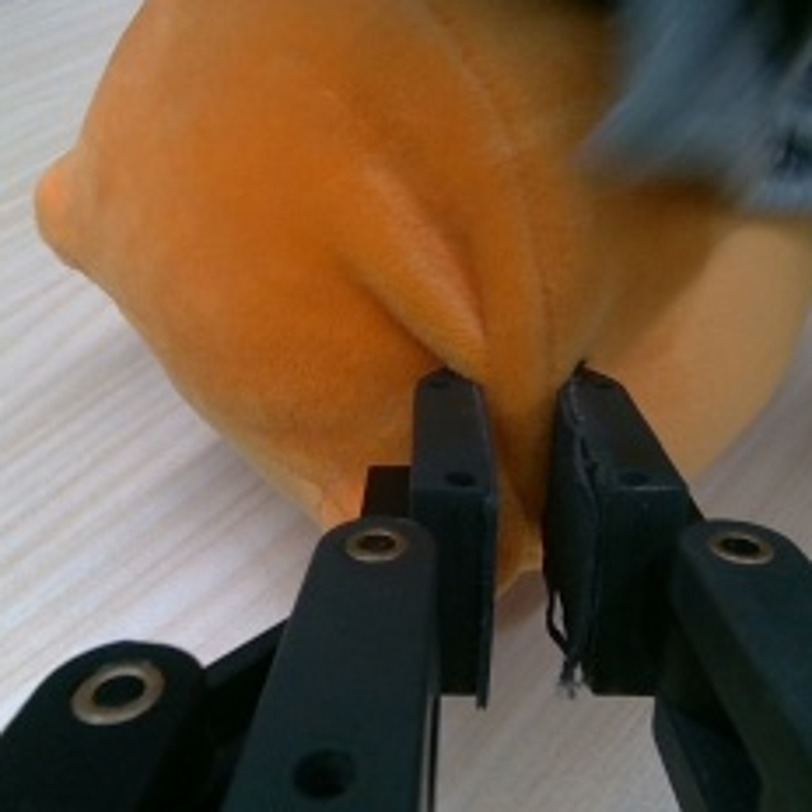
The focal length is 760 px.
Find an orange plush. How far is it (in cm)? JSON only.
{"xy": [330, 208], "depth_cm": 9.9}
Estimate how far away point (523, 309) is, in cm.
9.6
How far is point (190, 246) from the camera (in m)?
0.114
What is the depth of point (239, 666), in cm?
6.6
